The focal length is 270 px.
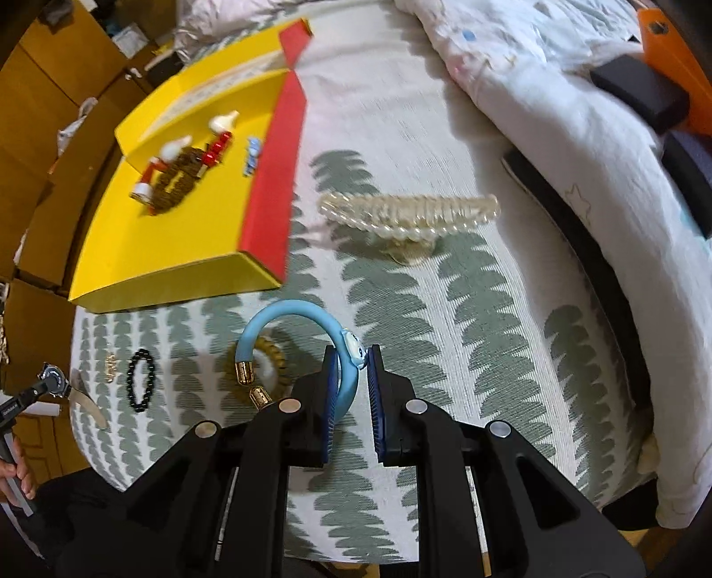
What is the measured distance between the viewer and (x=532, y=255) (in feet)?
0.596

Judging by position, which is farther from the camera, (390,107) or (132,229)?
(132,229)

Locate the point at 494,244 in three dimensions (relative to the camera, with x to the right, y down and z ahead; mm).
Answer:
(108, -32, 188)

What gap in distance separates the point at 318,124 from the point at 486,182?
0.609ft

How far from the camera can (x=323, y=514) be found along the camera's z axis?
0.494 feet

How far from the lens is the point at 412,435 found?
2.74 inches

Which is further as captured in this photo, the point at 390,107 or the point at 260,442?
the point at 390,107

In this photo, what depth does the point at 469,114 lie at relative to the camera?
229 millimetres

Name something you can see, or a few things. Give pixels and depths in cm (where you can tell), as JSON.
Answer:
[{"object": "amber coil hair tie", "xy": [267, 356]}, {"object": "light blue bangle", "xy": [294, 343]}, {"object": "rumpled duvet", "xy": [556, 111], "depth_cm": 13.1}]

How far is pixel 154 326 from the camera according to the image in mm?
241

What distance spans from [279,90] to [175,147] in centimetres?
16.1

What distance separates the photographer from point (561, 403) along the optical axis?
139 mm

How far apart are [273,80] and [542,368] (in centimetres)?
39.5

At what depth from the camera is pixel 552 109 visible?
0.439ft

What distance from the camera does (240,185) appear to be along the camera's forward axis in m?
0.250

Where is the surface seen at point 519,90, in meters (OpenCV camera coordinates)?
(0.142, -0.166, 0.157)

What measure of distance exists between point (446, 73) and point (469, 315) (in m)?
0.295

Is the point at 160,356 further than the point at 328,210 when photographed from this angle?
Yes
